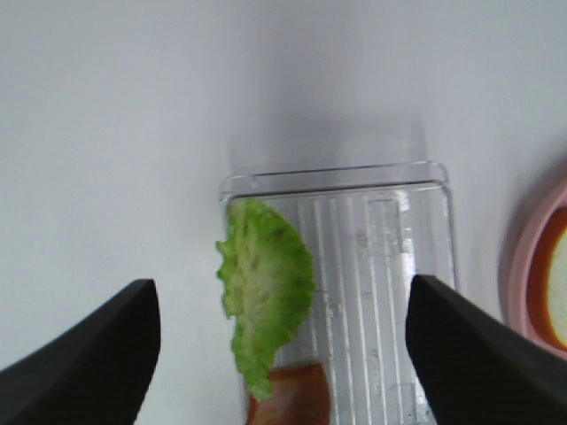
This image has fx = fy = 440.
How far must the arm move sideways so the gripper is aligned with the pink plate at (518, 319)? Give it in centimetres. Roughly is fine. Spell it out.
right: sixteen centimetres
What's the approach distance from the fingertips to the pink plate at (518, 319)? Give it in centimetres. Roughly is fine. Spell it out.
fourteen centimetres
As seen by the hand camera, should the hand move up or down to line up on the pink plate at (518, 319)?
down
